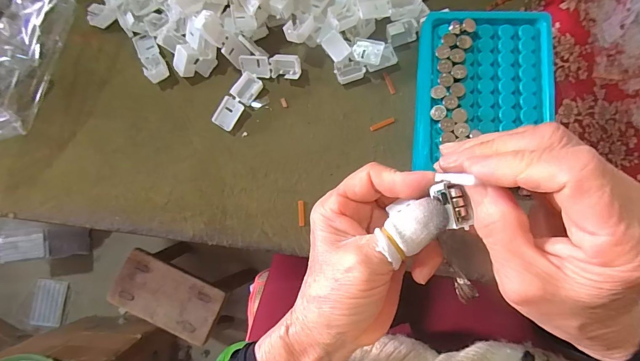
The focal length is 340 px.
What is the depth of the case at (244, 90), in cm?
30.5
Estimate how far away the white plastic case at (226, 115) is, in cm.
30.4
